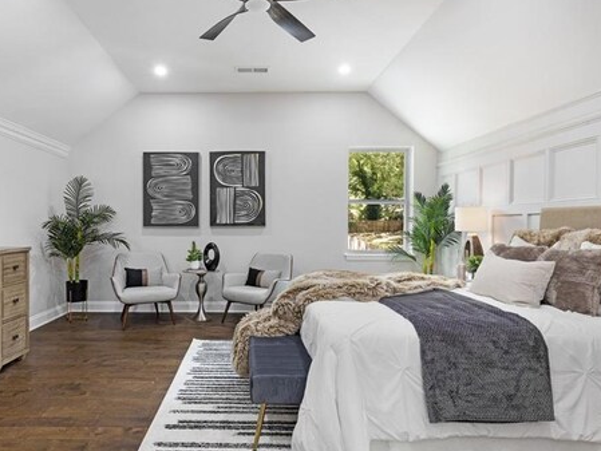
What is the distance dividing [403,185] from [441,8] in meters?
2.84

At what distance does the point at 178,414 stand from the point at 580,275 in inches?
104

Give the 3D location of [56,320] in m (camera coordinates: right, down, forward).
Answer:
(-3.17, 1.24, 4.81)

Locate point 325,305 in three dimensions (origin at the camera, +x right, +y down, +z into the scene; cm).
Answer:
(15, 51, 256)

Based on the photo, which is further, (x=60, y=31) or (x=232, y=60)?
(x=232, y=60)

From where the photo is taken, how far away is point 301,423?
6.59 feet

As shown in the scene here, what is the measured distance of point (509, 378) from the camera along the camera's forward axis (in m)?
2.01

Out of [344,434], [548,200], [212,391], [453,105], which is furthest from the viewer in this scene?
[453,105]

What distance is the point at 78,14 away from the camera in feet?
10.9

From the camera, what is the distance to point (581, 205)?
348 cm

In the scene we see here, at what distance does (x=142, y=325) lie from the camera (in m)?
4.70

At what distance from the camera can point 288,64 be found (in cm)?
472

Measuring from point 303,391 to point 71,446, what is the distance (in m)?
1.36

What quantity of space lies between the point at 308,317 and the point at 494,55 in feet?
9.21

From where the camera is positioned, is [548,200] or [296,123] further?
[296,123]

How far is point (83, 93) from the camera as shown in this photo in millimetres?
4464

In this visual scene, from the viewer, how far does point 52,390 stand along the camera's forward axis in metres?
2.82

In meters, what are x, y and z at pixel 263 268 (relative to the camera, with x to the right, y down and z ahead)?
(-0.53, 0.58, 5.38)

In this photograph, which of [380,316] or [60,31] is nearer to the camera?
[380,316]

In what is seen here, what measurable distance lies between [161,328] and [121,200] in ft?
6.55

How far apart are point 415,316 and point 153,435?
5.46 feet

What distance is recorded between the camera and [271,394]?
6.99 feet

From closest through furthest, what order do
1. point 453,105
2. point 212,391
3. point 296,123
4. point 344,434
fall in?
point 344,434, point 212,391, point 453,105, point 296,123
